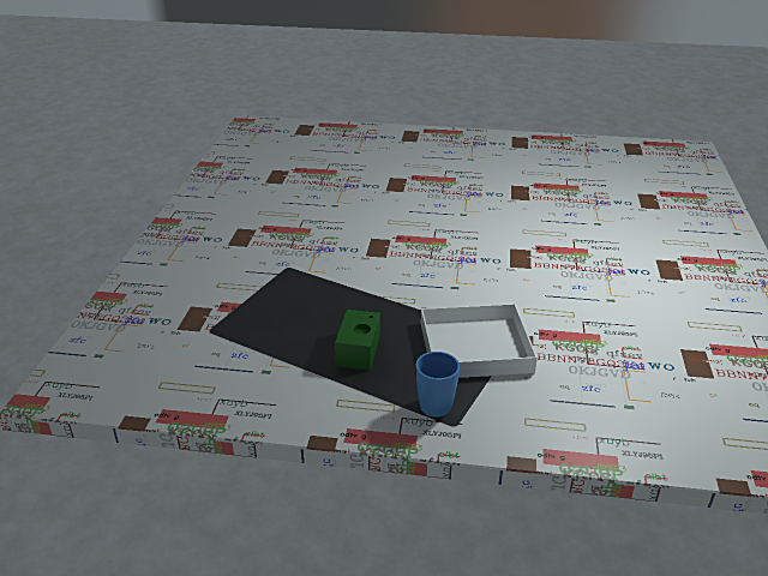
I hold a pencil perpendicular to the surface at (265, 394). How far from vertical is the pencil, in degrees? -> 0
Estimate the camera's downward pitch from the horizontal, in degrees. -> 34
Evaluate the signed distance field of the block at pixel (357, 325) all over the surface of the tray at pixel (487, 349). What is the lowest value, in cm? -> 6.2
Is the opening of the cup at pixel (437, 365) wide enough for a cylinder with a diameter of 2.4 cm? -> Yes.
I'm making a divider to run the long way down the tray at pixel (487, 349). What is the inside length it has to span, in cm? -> 13.6
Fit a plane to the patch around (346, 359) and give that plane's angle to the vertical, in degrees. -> 0
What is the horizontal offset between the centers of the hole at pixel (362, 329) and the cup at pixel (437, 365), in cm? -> 14.5
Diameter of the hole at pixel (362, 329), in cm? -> 2.4
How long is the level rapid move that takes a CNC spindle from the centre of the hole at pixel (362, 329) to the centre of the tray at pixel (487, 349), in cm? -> 16.0
